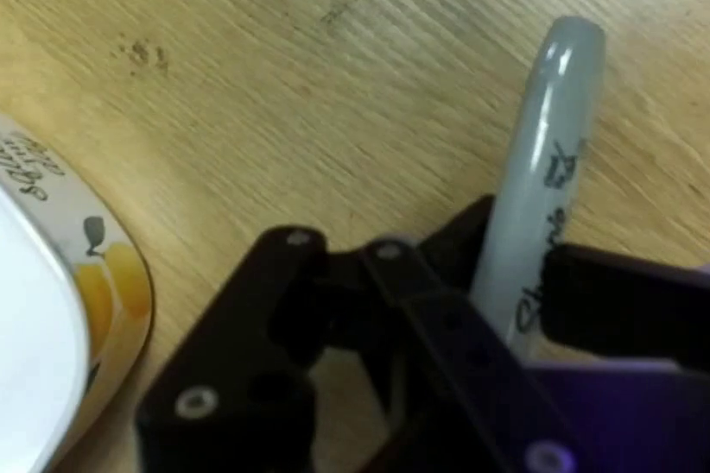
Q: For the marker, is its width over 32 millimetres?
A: No
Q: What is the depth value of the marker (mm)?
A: Around 138 millimetres
